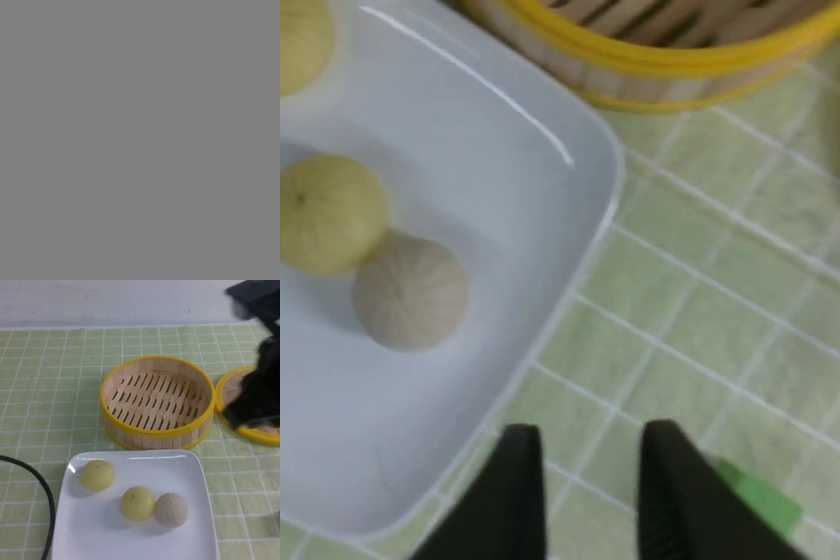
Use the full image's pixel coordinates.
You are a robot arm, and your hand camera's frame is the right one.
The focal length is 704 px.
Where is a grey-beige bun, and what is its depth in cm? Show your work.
Location: (410, 292)
Edge pixels: (355, 276), (466, 313)
Size in the image = √((466 - 355)² + (313 - 276)²) = 117 px
True size ≈ 5.3 cm
Distance from the camera = focal length × true size / size in the image = 704 × 5.3 / 117 = 31.9 cm
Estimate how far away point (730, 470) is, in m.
0.344
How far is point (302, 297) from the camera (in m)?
0.348
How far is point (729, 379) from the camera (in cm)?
35.3
